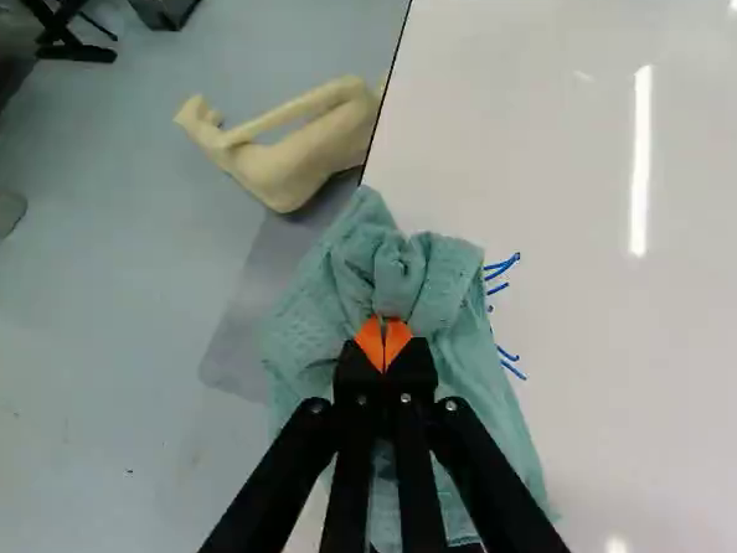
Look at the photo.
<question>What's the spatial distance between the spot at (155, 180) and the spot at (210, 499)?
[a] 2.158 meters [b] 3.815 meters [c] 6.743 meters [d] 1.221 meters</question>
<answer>d</answer>
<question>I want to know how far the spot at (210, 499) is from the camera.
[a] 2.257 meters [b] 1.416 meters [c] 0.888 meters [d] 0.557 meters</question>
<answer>c</answer>
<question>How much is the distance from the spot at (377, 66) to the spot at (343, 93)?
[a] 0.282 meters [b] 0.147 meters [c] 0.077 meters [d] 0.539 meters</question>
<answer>d</answer>
